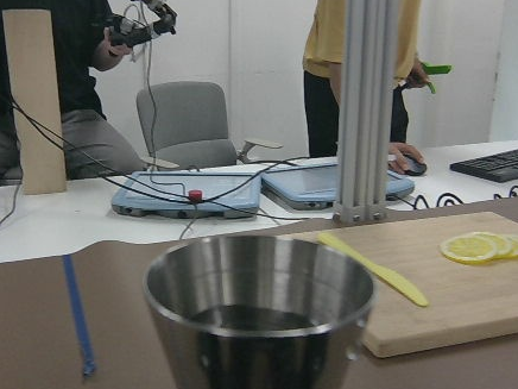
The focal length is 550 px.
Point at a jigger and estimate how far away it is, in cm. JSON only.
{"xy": [259, 317], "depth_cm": 14.6}
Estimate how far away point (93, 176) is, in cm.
143.4
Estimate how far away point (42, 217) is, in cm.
109.0
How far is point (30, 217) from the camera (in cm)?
109.0
